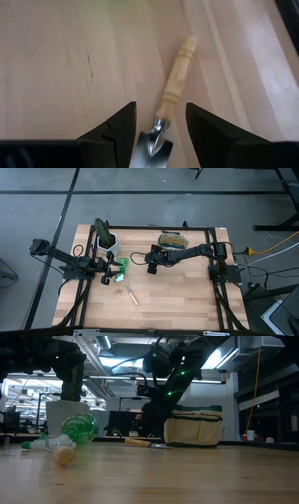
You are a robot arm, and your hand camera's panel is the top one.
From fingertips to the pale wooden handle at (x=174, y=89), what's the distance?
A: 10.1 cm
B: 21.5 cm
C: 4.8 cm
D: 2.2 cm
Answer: C
